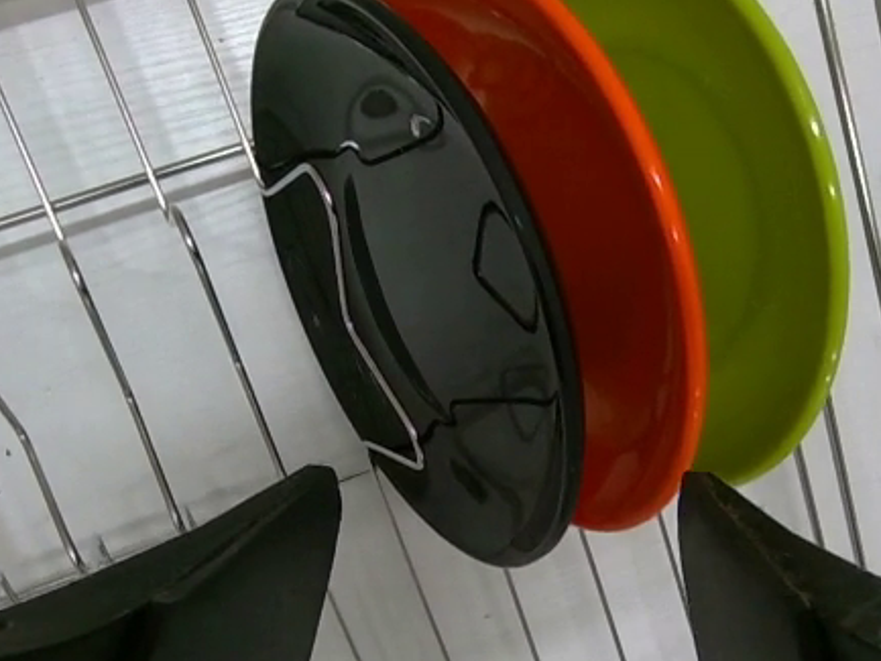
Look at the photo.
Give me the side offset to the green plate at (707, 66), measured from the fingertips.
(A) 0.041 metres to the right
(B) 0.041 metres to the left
(A)
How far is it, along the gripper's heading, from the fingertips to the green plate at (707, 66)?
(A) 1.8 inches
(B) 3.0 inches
(B)
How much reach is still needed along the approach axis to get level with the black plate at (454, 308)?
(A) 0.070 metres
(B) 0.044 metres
(B)
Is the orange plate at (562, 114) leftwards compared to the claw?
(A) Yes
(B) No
(B)
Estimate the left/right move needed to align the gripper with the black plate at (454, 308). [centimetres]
1.2 centimetres to the left
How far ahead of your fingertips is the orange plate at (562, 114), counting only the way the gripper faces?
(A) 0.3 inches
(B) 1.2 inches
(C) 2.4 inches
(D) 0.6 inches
(C)
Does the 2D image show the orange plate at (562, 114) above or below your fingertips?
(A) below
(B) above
(B)
